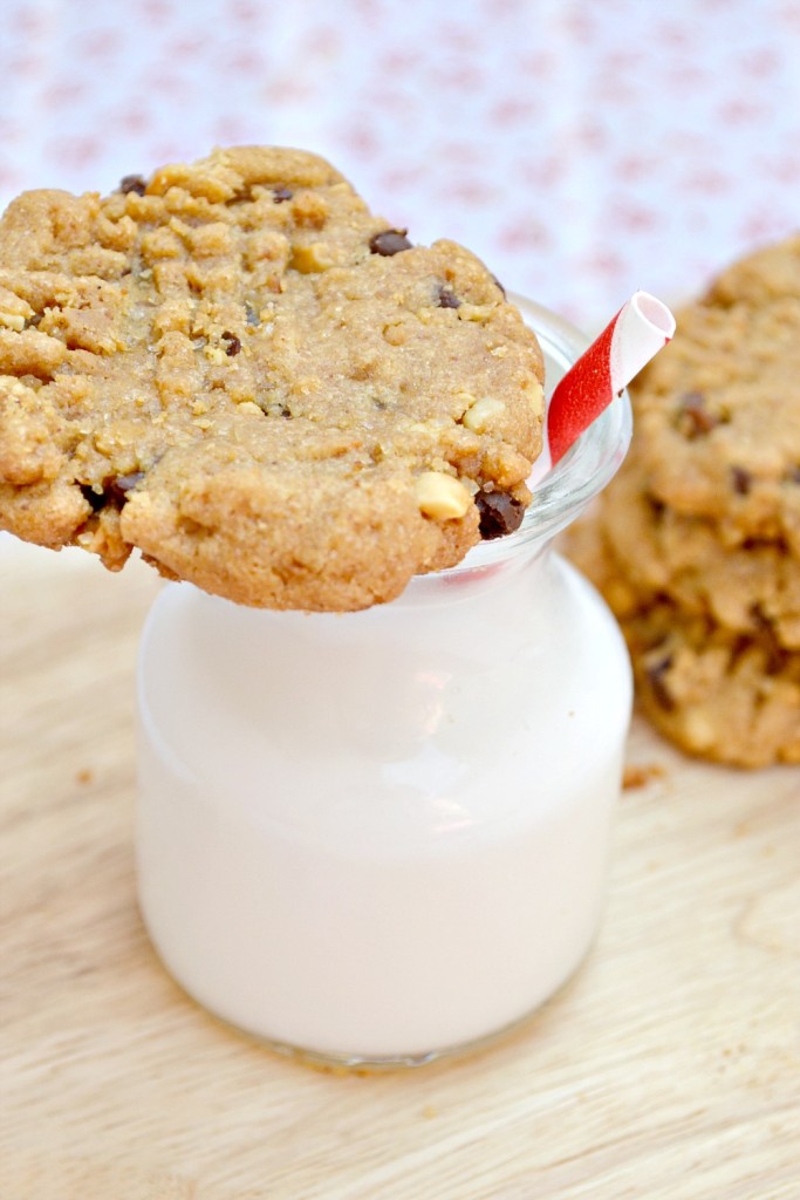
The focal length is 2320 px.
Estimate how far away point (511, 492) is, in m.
0.250
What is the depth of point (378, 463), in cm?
24.8
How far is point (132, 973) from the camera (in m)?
0.324
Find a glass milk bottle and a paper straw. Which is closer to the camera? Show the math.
Glass milk bottle: pixel (390, 788), depth ≈ 28.7 cm
Paper straw: pixel (607, 368), depth ≈ 26.0 cm
Comparison: 26.0 < 28.7
Answer: paper straw
